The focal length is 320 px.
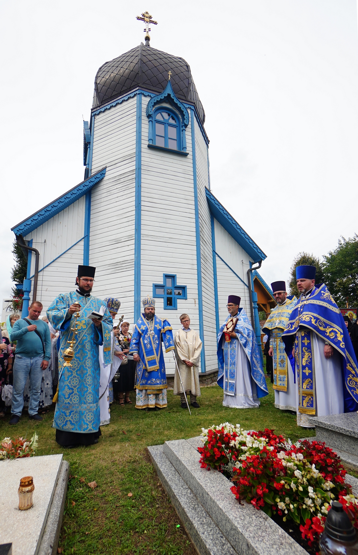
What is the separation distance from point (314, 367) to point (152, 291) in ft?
18.6

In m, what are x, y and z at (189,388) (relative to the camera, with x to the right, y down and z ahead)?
(0.23, 2.55, 7.27)

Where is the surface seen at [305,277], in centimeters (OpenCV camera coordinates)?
(228, 0, 571)

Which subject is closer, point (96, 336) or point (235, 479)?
point (235, 479)

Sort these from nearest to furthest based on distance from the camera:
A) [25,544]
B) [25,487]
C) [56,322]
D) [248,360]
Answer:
[25,544] < [25,487] < [56,322] < [248,360]

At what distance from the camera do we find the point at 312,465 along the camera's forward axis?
261 centimetres

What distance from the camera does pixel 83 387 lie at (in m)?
4.48

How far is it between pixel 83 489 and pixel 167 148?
10.4 meters

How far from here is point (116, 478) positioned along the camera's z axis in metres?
3.54

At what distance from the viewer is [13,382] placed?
19.7 feet

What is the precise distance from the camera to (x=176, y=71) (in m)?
12.3

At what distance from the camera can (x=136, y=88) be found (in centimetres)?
1129

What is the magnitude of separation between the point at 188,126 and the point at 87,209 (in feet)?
16.2

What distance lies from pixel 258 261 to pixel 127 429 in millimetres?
9588

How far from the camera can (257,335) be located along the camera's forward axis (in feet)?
42.5

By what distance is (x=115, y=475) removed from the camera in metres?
3.61

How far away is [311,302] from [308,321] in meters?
0.39

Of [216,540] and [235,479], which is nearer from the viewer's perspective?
[216,540]

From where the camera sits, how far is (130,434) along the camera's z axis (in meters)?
5.07

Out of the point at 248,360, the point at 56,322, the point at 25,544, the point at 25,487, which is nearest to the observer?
the point at 25,544

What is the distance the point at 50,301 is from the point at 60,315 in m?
5.90

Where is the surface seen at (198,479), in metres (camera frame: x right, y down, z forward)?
(0.18, 1.87, 2.92)
